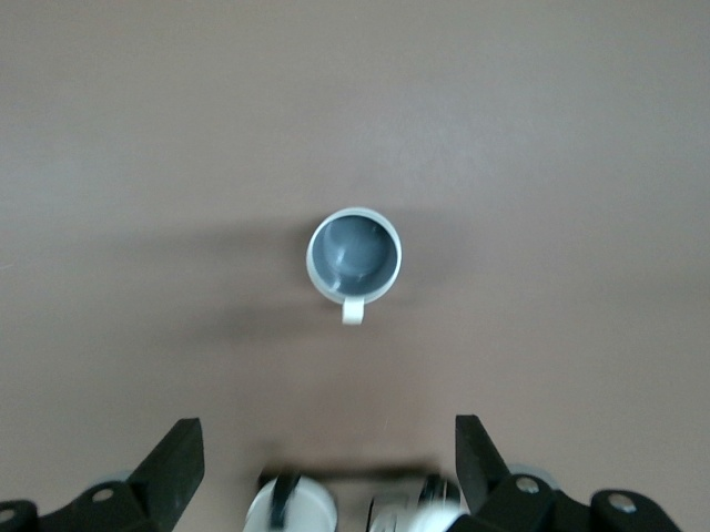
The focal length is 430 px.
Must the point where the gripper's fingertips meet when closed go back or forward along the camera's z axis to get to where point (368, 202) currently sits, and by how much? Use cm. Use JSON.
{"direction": "forward", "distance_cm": 29.8}

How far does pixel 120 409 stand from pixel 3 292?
0.626 ft

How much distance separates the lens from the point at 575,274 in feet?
1.544

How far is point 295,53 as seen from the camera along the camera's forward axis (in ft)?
1.426

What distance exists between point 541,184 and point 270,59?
312 mm

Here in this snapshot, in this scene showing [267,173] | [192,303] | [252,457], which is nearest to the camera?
[267,173]

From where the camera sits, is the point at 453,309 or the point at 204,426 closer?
the point at 453,309

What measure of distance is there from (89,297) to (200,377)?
6.18 inches

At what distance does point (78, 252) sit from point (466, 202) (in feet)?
1.432

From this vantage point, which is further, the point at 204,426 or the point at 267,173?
the point at 204,426

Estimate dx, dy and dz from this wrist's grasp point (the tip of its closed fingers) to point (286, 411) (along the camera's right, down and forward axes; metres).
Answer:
(-0.074, 0.113, 0.349)

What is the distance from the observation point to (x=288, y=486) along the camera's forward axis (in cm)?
41.7

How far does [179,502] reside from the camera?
13.1 cm

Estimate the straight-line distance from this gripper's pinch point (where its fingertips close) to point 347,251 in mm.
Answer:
308

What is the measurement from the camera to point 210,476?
21.01 inches

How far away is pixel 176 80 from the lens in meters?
0.443

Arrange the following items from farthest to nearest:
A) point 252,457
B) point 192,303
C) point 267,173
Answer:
point 252,457 > point 192,303 > point 267,173

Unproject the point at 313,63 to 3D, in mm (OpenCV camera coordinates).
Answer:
(-45, -209, 436)

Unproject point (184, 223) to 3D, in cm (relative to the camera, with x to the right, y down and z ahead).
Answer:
(-19.1, -4.9, 47.2)

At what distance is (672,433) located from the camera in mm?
504

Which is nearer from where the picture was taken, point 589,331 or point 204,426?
point 589,331

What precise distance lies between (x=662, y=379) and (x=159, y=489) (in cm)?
55.7

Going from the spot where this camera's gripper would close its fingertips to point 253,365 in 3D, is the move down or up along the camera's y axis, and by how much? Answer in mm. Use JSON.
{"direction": "down", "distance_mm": 55}

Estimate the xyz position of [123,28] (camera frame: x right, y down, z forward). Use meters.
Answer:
(-0.239, -0.245, 0.435)

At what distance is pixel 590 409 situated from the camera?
501 mm

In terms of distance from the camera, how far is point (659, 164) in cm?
44.6

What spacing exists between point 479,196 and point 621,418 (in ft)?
1.035
